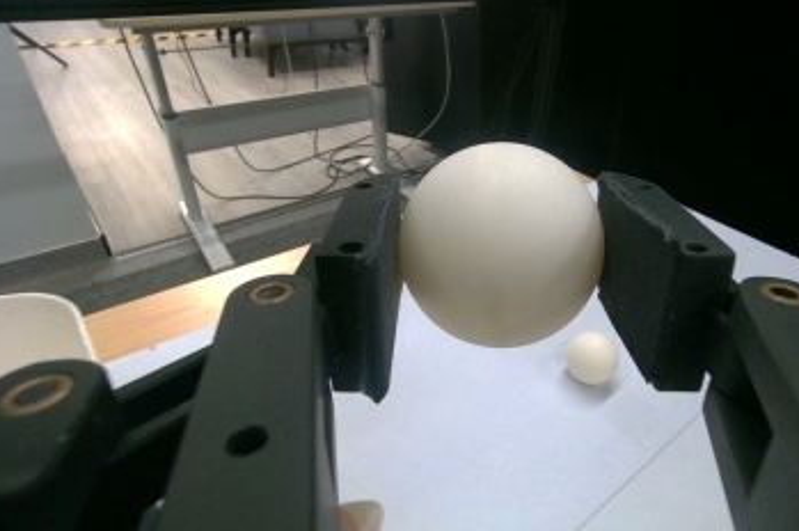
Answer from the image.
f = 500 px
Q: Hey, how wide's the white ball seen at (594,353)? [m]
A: ~0.035 m
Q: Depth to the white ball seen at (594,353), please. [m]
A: ~0.367 m
